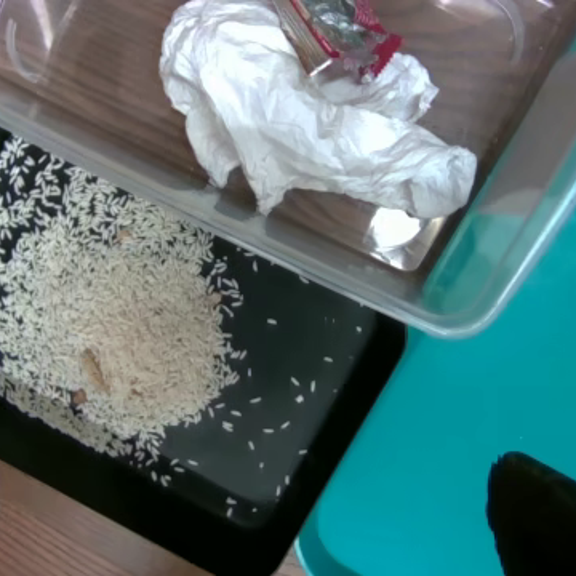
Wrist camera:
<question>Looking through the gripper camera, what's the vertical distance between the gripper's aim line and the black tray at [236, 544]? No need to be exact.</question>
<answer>Down 8 in</answer>
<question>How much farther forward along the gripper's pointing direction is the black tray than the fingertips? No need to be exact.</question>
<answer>6 in</answer>
